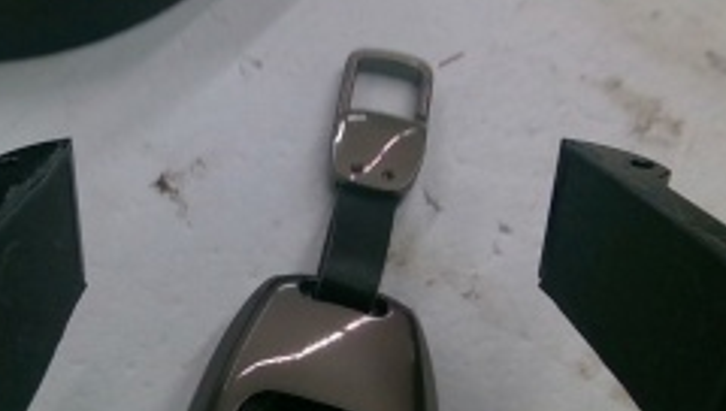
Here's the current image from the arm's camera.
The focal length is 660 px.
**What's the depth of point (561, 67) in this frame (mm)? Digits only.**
178

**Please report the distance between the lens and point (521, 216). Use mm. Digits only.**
153

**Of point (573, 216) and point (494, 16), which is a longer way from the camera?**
point (494, 16)

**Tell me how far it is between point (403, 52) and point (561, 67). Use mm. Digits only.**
40

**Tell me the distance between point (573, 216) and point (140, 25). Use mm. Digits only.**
118

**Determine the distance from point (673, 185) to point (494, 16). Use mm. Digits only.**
62

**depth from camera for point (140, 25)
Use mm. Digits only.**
164

